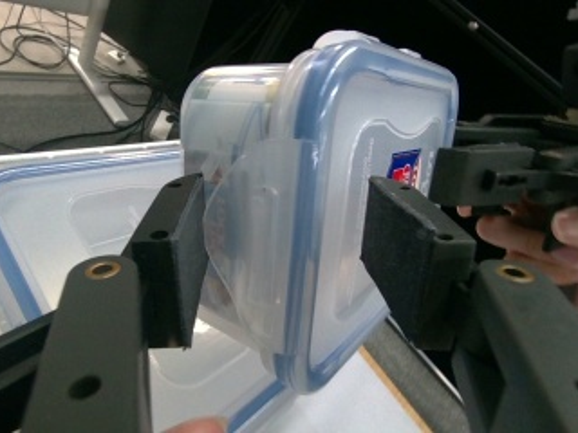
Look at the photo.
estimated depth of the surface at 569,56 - 0.221 m.
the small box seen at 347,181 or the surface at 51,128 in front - The small box seen at 347,181.
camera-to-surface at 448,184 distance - 0.165 m.
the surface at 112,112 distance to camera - 1.598 m.
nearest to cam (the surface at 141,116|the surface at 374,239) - The surface at 374,239.
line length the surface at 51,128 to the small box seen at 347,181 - 1.589 m.
